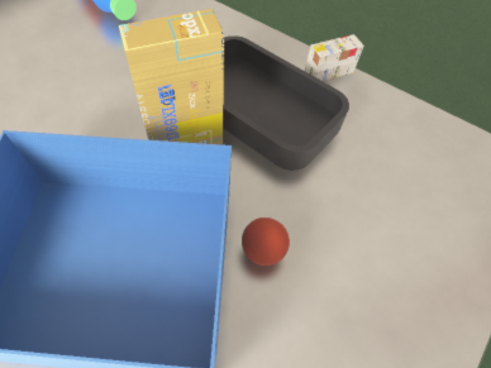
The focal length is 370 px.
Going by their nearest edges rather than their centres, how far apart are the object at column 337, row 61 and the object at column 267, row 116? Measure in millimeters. 21
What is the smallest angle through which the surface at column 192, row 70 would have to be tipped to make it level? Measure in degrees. 90
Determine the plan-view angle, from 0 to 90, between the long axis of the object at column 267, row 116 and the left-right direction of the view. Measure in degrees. 40
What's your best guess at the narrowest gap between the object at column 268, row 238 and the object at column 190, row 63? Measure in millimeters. 102
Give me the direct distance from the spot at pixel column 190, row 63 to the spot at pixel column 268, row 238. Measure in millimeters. 149
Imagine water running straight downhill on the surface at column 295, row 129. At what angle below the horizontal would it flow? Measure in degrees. 0
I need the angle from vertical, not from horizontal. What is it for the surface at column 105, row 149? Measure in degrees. 0
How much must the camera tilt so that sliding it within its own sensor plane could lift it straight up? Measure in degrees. 58
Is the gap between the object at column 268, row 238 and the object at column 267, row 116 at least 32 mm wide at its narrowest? Yep.
